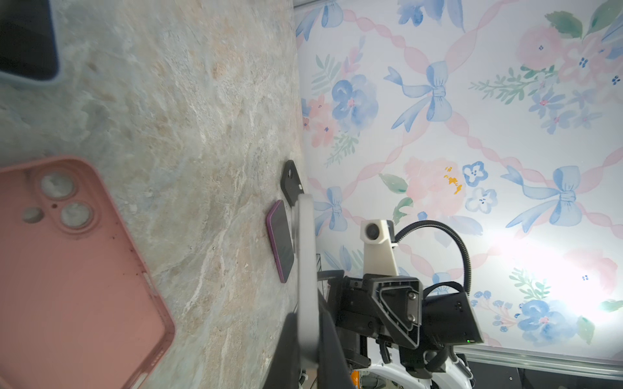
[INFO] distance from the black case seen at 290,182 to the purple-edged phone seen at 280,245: 136 millimeters
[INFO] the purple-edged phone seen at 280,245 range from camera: 407 millimeters
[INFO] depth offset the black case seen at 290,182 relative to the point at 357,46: -140 millimeters
